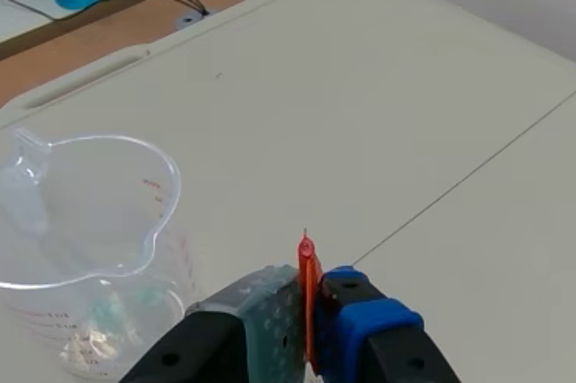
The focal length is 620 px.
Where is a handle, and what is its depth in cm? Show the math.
Position in the image: (130, 55)
Edges: (2, 112), (147, 48)
Apparent size = √((147 - 2)² + (112 - 48)²) = 158 px
True size ≈ 11.9 cm
Distance from the camera = focal length · true size / apparent size = 620 · 11.9 / 158 = 46.7 cm
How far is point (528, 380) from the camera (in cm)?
30.0
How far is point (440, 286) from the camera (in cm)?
33.4
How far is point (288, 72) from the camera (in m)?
0.46
